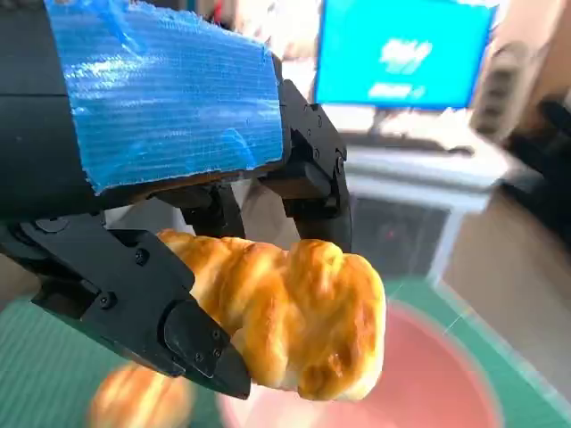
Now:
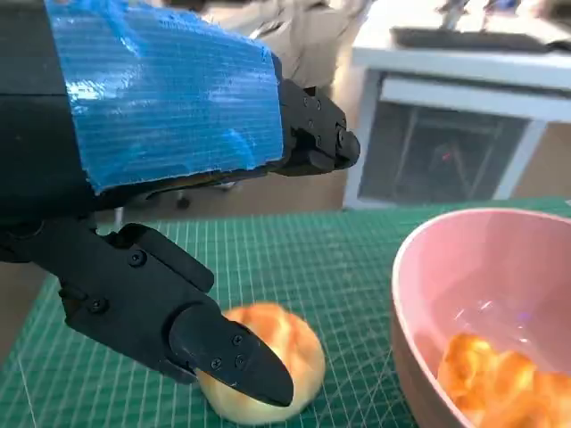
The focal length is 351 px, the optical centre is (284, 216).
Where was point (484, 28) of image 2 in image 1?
[404, 133]
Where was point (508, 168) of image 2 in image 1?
[436, 248]
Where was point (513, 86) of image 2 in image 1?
[423, 182]
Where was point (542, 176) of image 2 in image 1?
[477, 254]
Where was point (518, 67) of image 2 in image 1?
[424, 167]
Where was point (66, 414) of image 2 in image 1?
out of view
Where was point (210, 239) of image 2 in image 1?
hidden
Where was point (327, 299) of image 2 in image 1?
hidden
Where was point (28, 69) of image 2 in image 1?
on the gripper
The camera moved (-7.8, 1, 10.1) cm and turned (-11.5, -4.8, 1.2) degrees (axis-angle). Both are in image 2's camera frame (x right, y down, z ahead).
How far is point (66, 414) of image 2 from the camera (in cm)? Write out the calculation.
Same point in image 1: out of view, so can't triangulate
Depth by eye ≈ 20.9 cm
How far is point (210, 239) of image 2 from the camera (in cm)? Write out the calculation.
Same point in image 1: hidden, so can't triangulate
Depth by eye ≈ 34.8 cm
